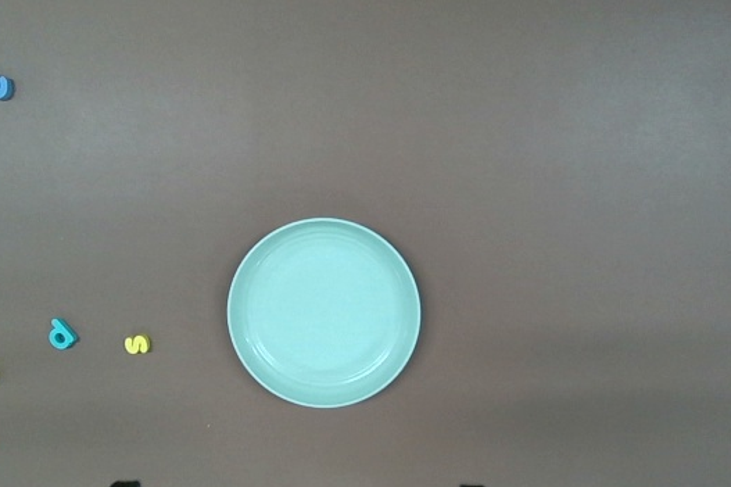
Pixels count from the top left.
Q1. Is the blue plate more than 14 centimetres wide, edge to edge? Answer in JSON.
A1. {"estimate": true}

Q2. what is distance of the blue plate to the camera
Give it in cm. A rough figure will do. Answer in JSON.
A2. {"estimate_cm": 57}

